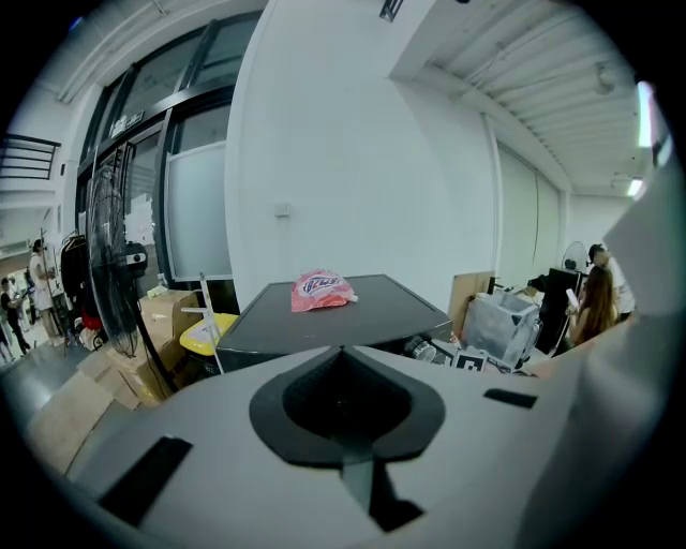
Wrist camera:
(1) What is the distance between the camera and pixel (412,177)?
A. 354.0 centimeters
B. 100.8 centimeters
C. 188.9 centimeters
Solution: B. 100.8 centimeters
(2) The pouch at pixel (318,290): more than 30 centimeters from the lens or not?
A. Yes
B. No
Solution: A. Yes
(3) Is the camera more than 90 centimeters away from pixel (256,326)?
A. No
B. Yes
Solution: A. No
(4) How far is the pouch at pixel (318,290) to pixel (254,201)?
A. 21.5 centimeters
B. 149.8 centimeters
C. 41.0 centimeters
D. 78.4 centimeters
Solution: D. 78.4 centimeters
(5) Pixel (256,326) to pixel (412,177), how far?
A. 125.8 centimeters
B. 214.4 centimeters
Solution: A. 125.8 centimeters
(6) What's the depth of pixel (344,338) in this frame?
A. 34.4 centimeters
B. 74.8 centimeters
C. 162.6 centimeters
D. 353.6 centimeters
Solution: A. 34.4 centimeters
